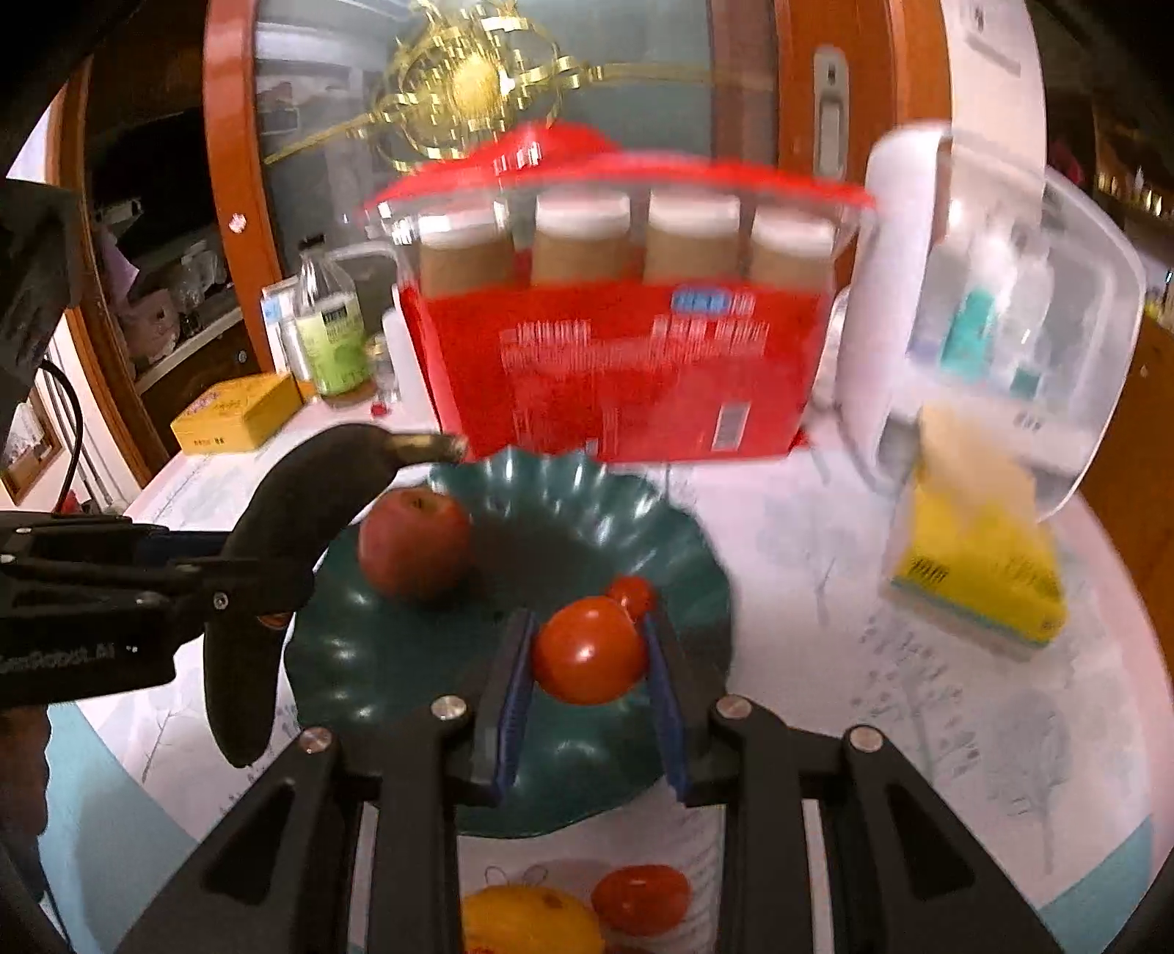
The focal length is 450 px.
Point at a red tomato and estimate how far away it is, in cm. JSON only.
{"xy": [588, 650], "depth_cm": 10.5}
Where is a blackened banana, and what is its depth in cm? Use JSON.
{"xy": [294, 529], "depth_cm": 11.9}
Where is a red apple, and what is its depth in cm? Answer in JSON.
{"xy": [415, 547], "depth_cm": 21.2}
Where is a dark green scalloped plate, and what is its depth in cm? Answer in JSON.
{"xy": [661, 536], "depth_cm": 26.3}
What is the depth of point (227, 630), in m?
0.10
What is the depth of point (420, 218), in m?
0.21
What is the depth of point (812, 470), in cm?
32.8
